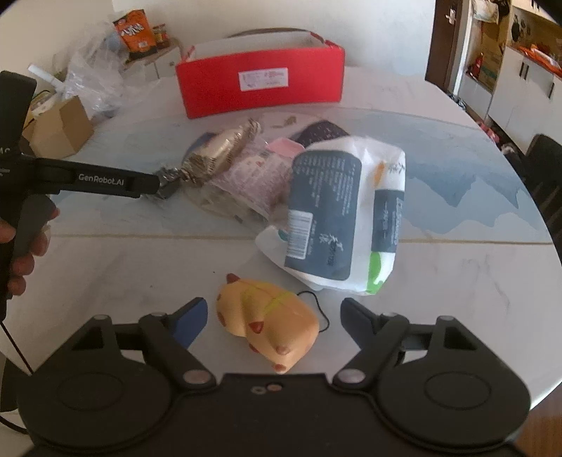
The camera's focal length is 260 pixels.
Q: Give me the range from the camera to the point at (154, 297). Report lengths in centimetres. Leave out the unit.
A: 21
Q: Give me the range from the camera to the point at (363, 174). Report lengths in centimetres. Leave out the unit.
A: 18
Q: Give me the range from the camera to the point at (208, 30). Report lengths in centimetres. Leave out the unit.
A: 95
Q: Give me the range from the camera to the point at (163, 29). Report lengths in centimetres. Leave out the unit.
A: 88
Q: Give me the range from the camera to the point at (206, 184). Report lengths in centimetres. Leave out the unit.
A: 30
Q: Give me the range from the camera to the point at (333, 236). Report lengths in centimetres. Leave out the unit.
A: 18
